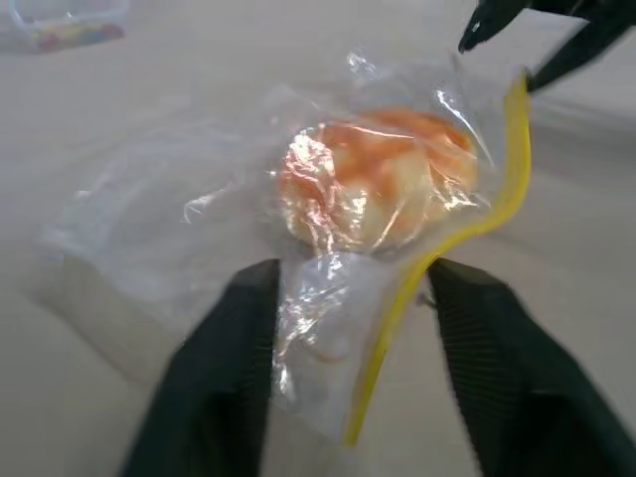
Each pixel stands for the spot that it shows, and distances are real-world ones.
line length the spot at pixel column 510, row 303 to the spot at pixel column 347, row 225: 99 mm.
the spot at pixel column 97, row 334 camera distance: 141 mm.
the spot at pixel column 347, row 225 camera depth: 169 mm.
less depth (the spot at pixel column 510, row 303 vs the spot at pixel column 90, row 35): The spot at pixel column 510, row 303.
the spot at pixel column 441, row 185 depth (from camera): 177 mm.
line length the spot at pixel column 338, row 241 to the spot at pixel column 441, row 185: 54 mm.
